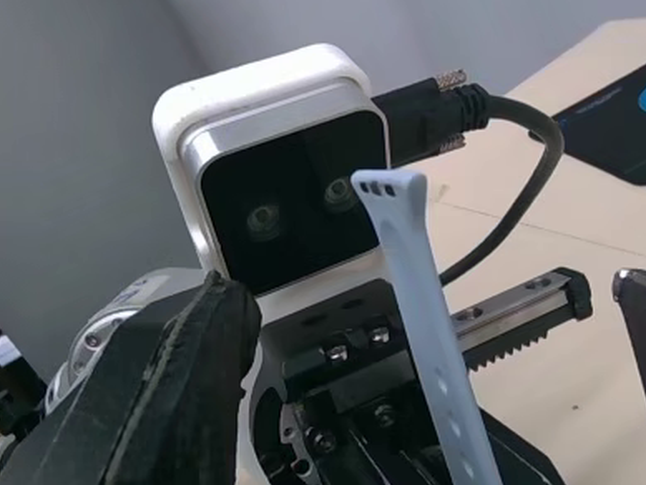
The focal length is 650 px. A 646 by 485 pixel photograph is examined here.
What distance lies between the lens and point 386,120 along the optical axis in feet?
0.478

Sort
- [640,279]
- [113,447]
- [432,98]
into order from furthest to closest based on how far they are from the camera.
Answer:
[432,98], [640,279], [113,447]

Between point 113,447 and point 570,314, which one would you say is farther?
point 570,314

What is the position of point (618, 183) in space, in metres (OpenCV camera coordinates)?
(0.221, -0.044, 0.475)

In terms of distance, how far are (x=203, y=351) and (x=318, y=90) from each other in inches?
2.92

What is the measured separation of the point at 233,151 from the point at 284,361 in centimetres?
4.9

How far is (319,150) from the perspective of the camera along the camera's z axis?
13.8 centimetres

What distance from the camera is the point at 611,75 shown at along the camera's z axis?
25.86 inches

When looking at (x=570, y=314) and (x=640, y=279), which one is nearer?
(x=640, y=279)

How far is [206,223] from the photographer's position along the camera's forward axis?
140mm

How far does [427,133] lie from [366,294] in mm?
42

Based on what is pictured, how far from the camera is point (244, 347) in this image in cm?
9.9

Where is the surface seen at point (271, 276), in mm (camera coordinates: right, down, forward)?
(-11, 8, 151)

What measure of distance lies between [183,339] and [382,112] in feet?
0.285

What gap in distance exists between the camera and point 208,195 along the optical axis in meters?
0.136

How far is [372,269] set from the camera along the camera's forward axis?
15.5 cm

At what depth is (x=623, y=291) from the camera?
96 millimetres

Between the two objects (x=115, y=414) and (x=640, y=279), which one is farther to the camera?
(x=640, y=279)

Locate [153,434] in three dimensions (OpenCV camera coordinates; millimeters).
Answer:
(-16, 18, 63)

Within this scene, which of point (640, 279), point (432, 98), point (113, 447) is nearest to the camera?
point (113, 447)

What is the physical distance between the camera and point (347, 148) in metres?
0.140

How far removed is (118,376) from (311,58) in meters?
0.089

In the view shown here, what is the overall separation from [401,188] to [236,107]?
5.9cm
